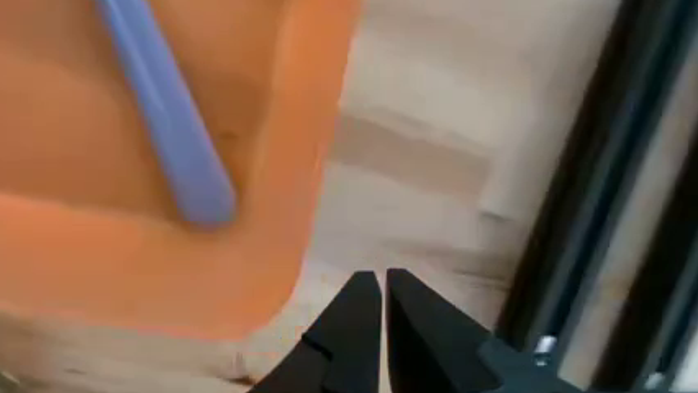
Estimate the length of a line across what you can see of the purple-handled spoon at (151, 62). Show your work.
Physical size ≈ 1.6 cm
Edge pixels: (124, 74), (171, 55)
Size in pixels = √((171 - 124)² + (74 - 55)²) = 51 px
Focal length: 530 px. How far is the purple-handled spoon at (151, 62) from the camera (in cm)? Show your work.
Depth = focal length · physical size / size in pixels = 530 · 1.6 / 51 = 16.6 cm
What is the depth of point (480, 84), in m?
0.188
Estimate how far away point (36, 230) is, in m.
0.168
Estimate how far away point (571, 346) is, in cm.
20.4
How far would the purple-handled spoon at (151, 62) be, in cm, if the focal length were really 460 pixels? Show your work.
Depth = focal length · physical size / size in pixels = 460 · 1.6 / 51 = 14.4 cm
